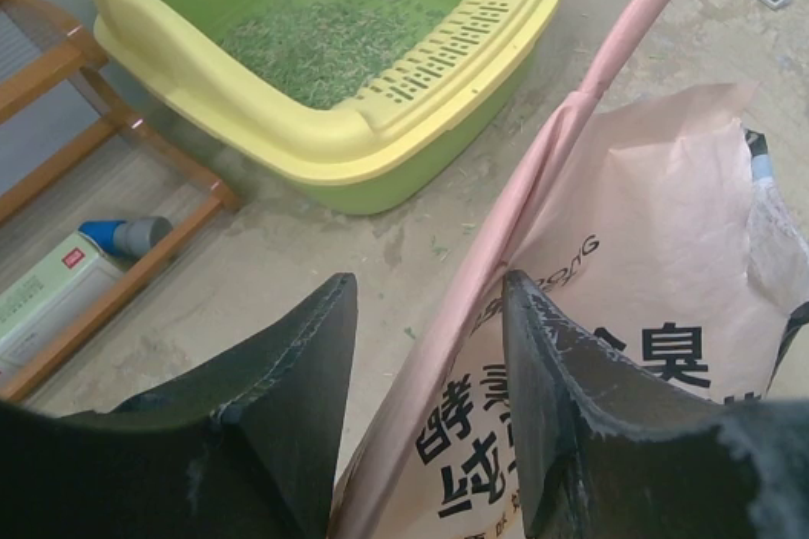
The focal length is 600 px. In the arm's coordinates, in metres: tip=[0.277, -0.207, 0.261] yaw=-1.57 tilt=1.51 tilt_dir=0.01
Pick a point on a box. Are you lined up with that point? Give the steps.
Box: at (43, 302)
Spot straight below the gripper: (511, 494)
Error right in the picture: about -0.297 m
Error up in the picture: about 0.112 m
Picture right, in the arm's axes = (cos(yaw), sin(yaw)) = (cos(-1.57), sin(-1.57)) = (0.001, -1.000)
Picture up, in the arm's axes = (-sin(yaw), cos(yaw)) = (1.000, 0.001)
Move = error right * picture right + error up * picture up = -0.297 * (0.001, -1.000) + 0.112 * (1.000, 0.001) = (0.112, 0.297) m
New position = tip + move = (0.277, -0.207) + (0.112, 0.297) = (0.389, 0.090) m
Distance to move = sqrt(0.112^2 + 0.297^2) = 0.317 m
Lined up (within 0.02 m)? 0.317 >= 0.02, so no
